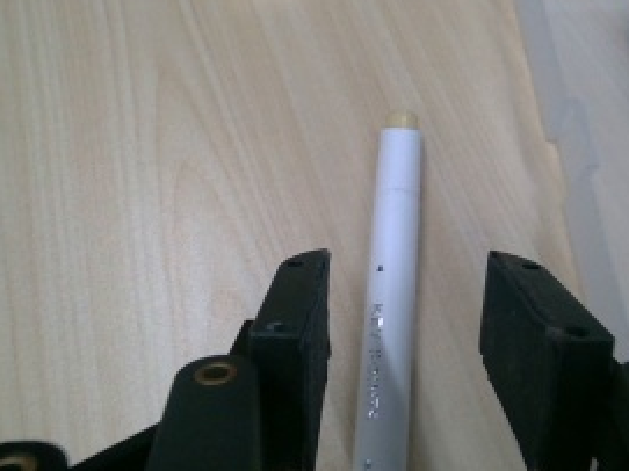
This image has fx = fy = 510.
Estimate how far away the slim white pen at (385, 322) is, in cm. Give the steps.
Actual size ≈ 1.2 cm
Edge pixels: (367, 321), (414, 324)
Apparent size = √((414 - 367)² + (324 - 321)²) = 47 px
Depth = focal length · actual size / apparent size = 510 · 1.2 / 47 = 13.0 cm
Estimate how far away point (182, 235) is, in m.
0.15
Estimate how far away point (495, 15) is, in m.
0.18
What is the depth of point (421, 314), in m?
0.14
